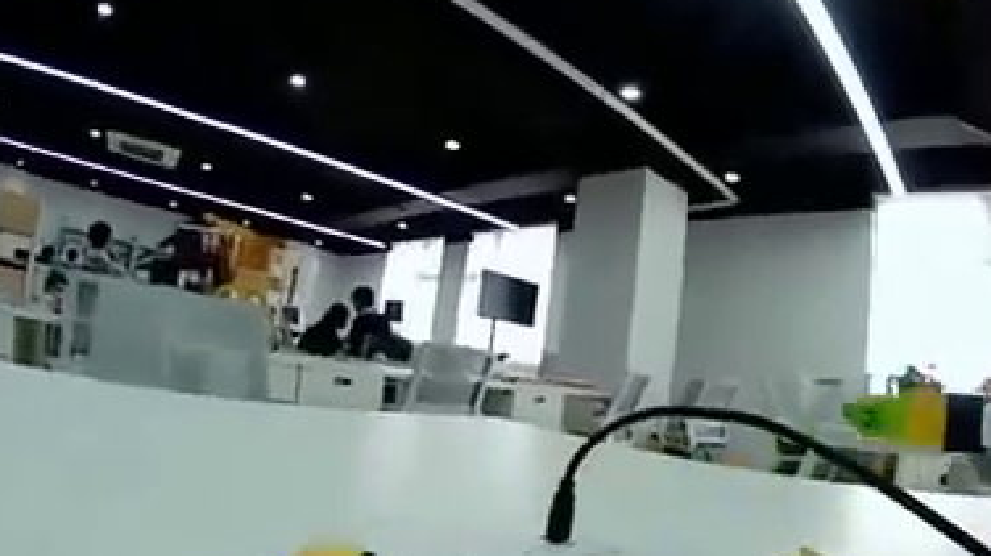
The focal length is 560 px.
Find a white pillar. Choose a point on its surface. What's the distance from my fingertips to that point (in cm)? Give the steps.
Where the fingertips would meet: pixel (551, 509), depth ≈ 12.4 cm
White pillar: pixel (620, 301), depth ≈ 444.4 cm
Ahead = object depth − fingertip depth = 444.4 − 12.4 = 432.0 cm
Right of the fingertips ≈ 46.9 cm
Down from the fingertips ≈ 1.0 cm
Total distance = √(ahead² + right² + down²) = √(432.0² + 46.9² + 1.0²) = 434.5 cm
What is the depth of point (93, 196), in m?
4.765
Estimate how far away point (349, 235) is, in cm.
578.8
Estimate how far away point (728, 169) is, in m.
4.740
